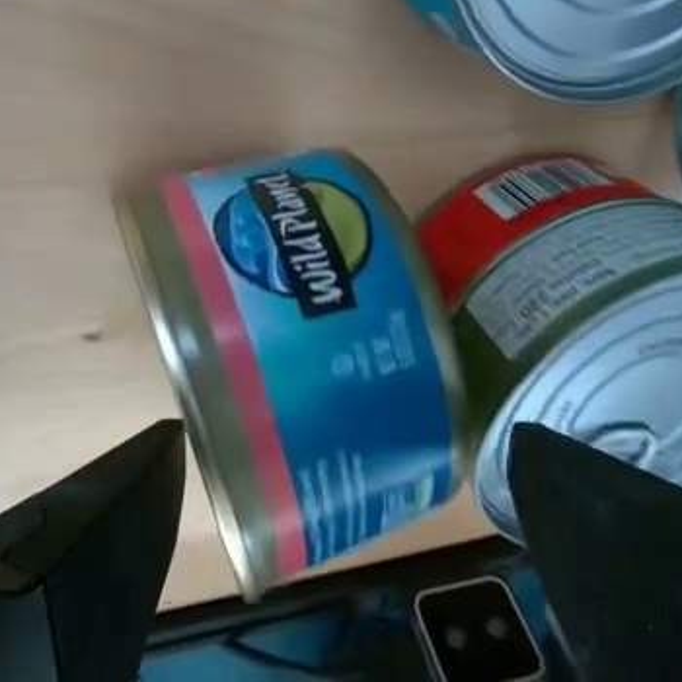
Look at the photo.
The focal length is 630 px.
**In a list sorted by decreasing x-coordinate, would an object exactly at the image centre come after or before the plain silver-lidded round tin at (597, 41)?**
After.

**Would you need to subtract from the plain silver-lidded round tin at (597, 41)'s x-coordinate to reach the centre's x?**
Yes.

